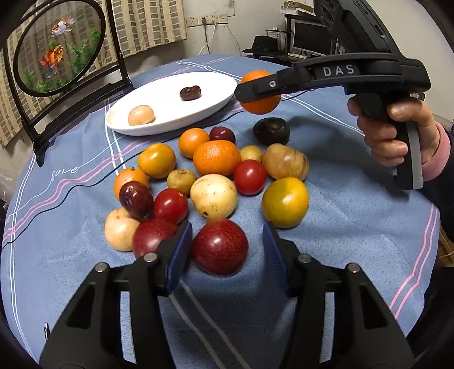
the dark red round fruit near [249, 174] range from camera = 14.9 cm
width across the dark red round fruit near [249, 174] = 2.9 cm
